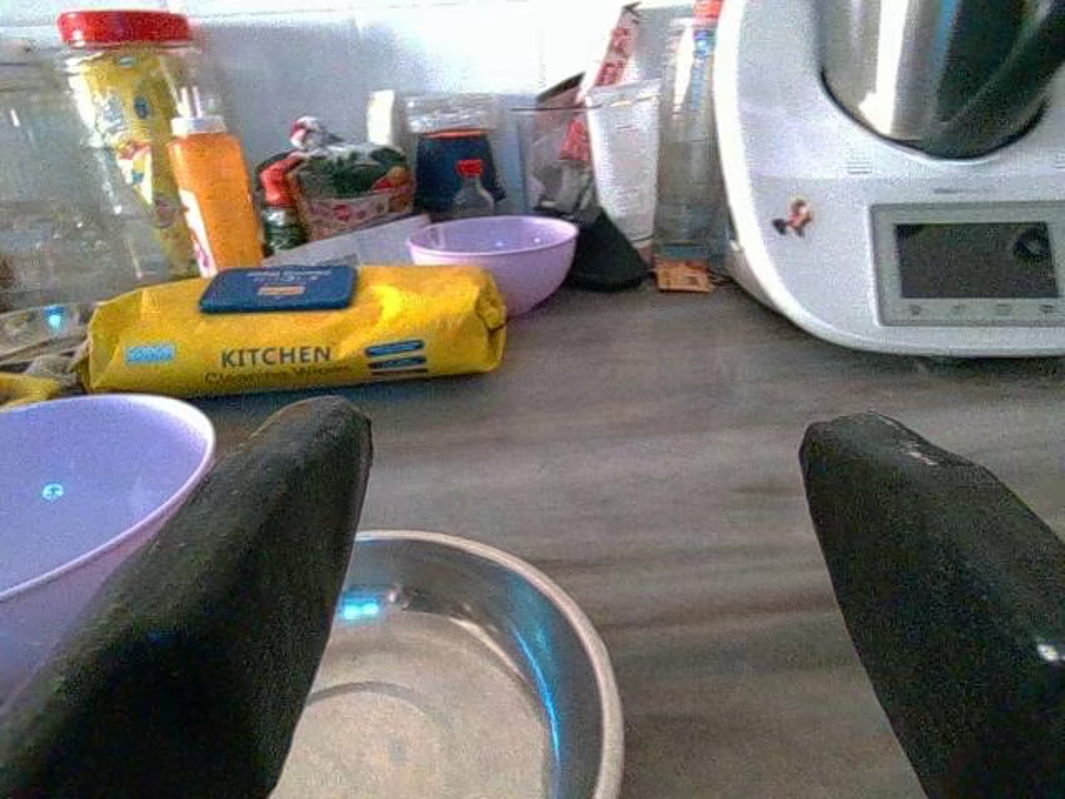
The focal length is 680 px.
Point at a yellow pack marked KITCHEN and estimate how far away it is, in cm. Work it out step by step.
Position in the image: (300, 333)
Endpoints: (88, 341), (505, 313)
Span in the image = √((505 - 88)² + (341 - 313)²) = 418 px
Real span ≈ 23.8 cm
Distance = focal length × real span / span in the image = 680 × 23.8 / 418 = 38.7 cm
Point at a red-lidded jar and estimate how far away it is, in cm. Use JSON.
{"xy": [125, 92], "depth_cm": 59.6}
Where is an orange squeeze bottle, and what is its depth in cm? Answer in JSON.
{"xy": [217, 192], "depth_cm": 51.1}
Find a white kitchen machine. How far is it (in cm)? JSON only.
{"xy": [899, 182], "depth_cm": 42.4}
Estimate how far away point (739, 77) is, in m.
0.458
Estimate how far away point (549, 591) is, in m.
0.210
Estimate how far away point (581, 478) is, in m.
0.323
